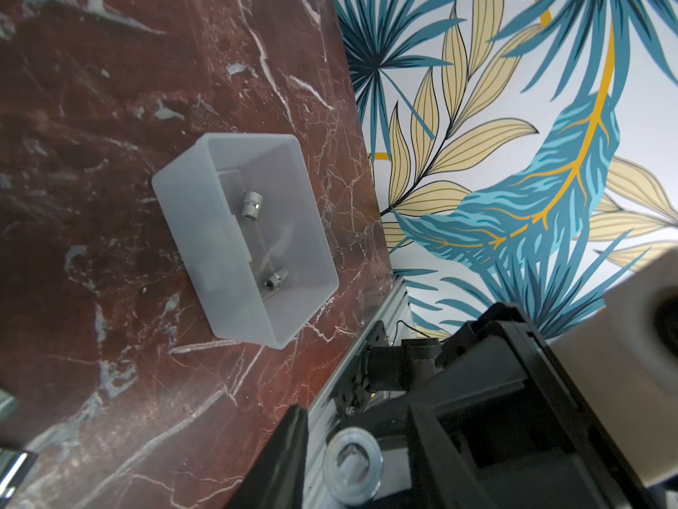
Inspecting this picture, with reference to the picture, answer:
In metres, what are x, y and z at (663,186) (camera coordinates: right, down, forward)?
(0.582, -0.114, 0.474)

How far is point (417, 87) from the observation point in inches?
24.25

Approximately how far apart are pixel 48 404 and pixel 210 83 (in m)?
0.261

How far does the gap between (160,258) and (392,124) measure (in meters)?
0.585

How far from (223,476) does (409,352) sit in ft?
0.840

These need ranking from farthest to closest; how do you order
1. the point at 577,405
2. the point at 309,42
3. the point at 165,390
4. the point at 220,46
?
the point at 309,42, the point at 220,46, the point at 165,390, the point at 577,405

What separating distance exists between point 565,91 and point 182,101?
63.1cm

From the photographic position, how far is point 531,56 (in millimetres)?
514

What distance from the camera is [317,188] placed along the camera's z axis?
1.403 ft

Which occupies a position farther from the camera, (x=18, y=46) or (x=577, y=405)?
(x=18, y=46)

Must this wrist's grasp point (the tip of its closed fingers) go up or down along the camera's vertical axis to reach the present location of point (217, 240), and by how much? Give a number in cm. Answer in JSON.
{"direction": "up", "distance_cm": 5.9}

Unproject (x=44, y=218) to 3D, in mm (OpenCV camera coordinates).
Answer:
(-163, -19, 168)

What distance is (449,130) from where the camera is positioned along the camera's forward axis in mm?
607

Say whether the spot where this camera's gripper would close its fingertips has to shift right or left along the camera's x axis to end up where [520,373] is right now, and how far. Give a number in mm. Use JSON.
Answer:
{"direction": "right", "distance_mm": 67}

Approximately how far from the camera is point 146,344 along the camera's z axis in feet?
0.666

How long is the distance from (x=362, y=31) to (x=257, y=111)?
0.462 metres

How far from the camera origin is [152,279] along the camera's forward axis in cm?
21.2

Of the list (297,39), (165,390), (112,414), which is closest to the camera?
(112,414)

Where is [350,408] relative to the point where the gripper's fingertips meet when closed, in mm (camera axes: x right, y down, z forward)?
(12, 153, 305)

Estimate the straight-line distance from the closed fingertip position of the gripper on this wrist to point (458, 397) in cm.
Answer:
4.0

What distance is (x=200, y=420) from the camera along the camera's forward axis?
0.227m

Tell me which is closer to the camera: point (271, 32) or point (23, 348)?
point (23, 348)

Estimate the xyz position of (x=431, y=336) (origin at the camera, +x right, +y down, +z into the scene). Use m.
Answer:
(0.252, 0.206, 0.754)

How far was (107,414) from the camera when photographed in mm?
179

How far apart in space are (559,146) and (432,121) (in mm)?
254

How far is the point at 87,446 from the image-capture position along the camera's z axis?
6.69 inches

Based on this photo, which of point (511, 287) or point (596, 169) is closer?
point (596, 169)
